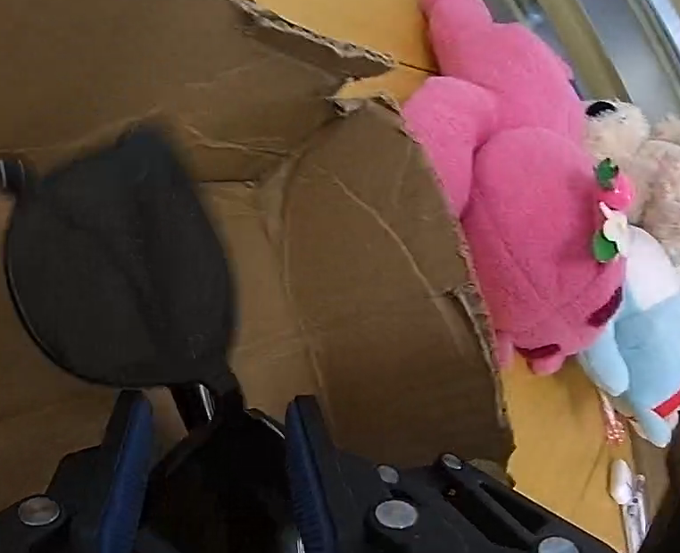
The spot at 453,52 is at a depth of 0.377 m.
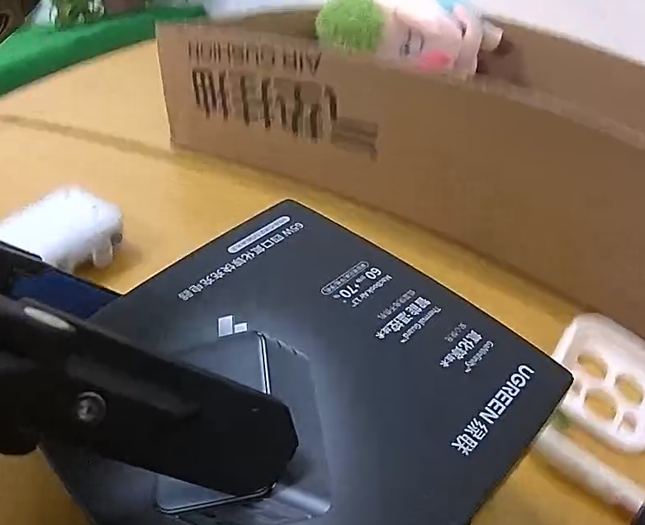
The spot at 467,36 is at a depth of 0.359 m.
